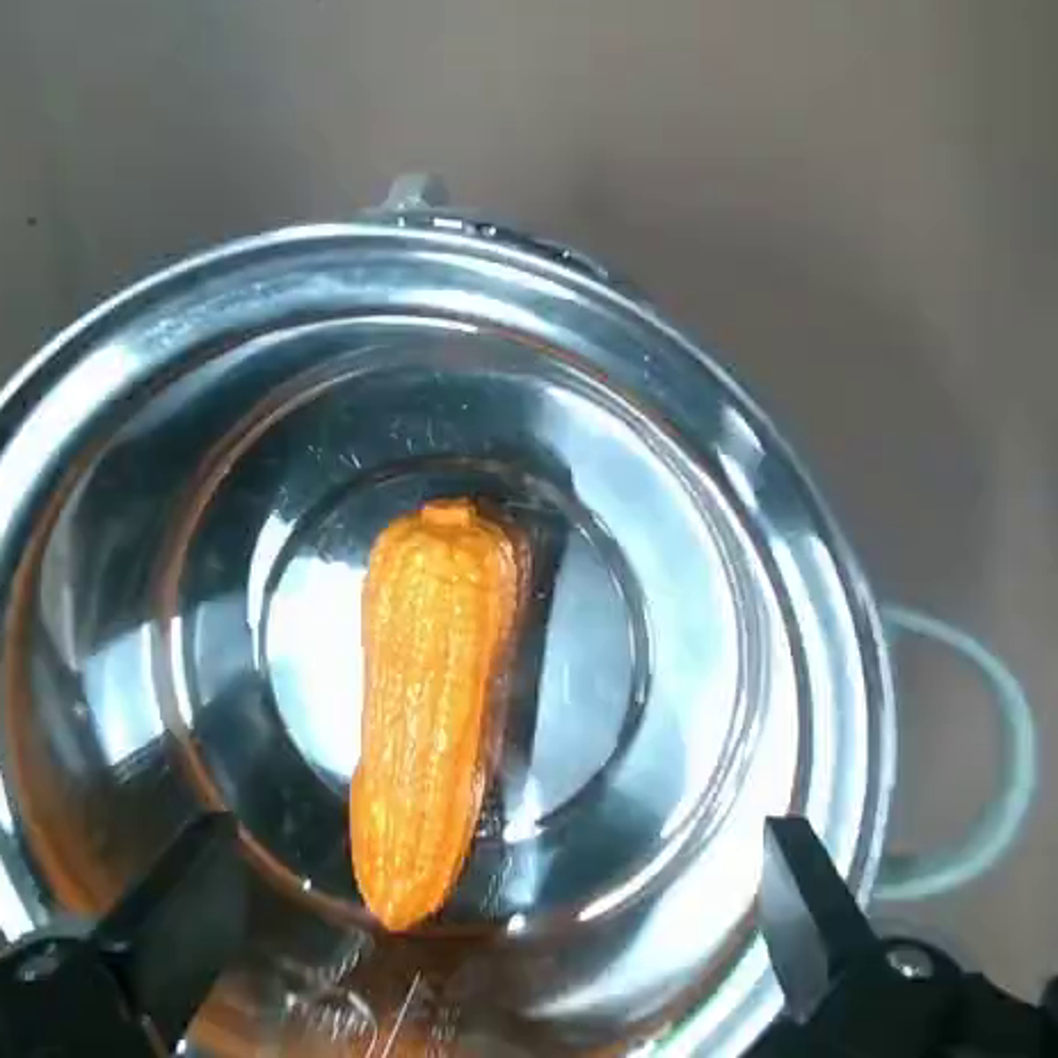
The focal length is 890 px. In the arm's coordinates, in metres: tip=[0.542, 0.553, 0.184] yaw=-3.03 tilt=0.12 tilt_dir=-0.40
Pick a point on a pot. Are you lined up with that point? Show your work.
Pot: pixel (124, 606)
Spot straight below the gripper: (573, 655)
Error right in the picture ≈ -0.139 m
Error up in the picture ≈ 0.020 m
Picture right, in the arm's axes = (cos(yaw), sin(yaw)) = (cos(-3.03), sin(-3.03)) = (-0.994, -0.111)
Picture up, in the arm's axes = (-sin(yaw), cos(yaw)) = (0.111, -0.994)
Move = error right × picture right + error up × picture up = -0.139 × (-0.994, -0.111) + 0.020 × (0.111, -0.994) = (0.140, -0.004) m
Goal = tip + move = (0.542, 0.553) + (0.140, -0.004) = (0.682, 0.549) m
Distance to move = √(0.140² + (-0.004)²) = 0.140 m
Lined up (within 0.02 m)? 0.140 ≥ 0.02, so no
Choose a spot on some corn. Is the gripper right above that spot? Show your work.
Corn: pixel (449, 572)
Spot straight below the gripper: (573, 655)
Error right in the picture ≈ -0.031 m
Error up in the picture ≈ 0.033 m
Picture right, in the arm's axes = (cos(yaw), sin(yaw)) = (cos(-3.03), sin(-3.03)) = (-0.994, -0.111)
Picture up, in the arm's axes = (-sin(yaw), cos(yaw)) = (0.111, -0.994)
Move = error right × picture right + error up × picture up = -0.031 × (-0.994, -0.111) + 0.033 × (0.111, -0.994) = (0.034, -0.029) m
Goal = tip + move = (0.542, 0.553) + (0.034, -0.029) = (0.576, 0.524) m
Distance to move = √(0.034² + (-0.029)²) = 0.045 m
Lined up (within 0.02 m)? 0.045 ≥ 0.02, so no
